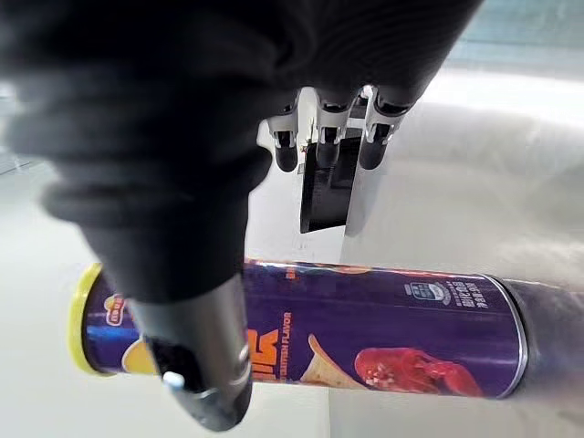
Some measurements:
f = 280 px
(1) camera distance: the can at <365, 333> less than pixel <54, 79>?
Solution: no
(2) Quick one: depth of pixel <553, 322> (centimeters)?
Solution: 11.1 cm or so.
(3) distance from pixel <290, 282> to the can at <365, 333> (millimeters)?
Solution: Estimated: 36 mm.
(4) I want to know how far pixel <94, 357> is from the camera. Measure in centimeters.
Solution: It's 11.1 cm away.
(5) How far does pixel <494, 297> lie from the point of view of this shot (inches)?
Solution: I'd say 4.6 in.
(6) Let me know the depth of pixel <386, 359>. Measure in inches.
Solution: The depth is 4.3 in.
